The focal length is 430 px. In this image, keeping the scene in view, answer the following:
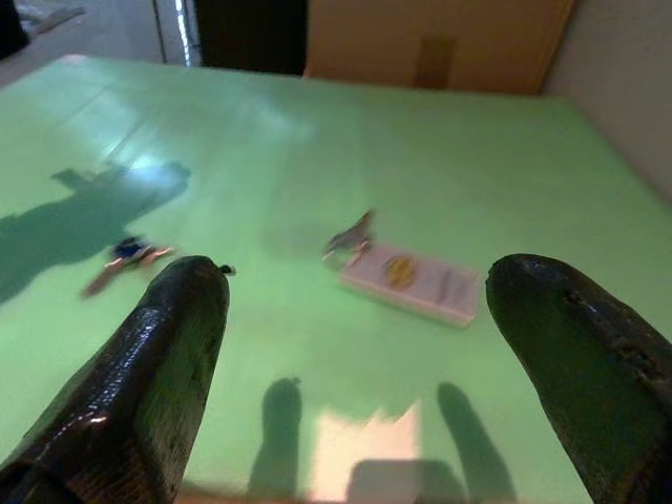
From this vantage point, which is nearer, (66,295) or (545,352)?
(545,352)

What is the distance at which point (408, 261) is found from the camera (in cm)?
28.3

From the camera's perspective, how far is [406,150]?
1.347ft

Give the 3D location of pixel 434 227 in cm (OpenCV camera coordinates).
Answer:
(7.6, -1.7, 31.7)

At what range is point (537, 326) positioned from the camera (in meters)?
0.083

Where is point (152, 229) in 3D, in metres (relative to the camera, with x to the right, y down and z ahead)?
(-0.128, -0.014, 0.293)

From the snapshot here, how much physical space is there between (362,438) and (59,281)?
0.199 m

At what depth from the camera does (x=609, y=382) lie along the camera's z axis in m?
0.065

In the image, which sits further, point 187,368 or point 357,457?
point 357,457

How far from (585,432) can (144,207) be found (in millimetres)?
310

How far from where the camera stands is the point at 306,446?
18.9 cm

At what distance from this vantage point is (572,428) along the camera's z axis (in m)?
0.075

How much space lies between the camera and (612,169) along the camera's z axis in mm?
417

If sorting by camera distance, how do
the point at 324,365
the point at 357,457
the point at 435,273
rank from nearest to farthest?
the point at 357,457, the point at 324,365, the point at 435,273

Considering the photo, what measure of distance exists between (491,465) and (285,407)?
0.099 metres

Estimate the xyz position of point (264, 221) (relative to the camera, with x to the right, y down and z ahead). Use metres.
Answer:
(-0.052, -0.021, 0.309)

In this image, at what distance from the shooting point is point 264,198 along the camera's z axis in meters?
0.329

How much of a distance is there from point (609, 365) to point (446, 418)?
155 millimetres

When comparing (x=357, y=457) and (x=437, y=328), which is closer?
(x=357, y=457)

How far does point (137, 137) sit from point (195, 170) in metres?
0.089

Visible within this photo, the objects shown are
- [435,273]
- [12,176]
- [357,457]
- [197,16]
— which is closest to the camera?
[357,457]

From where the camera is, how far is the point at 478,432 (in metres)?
0.201

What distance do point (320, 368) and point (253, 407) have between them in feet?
0.130
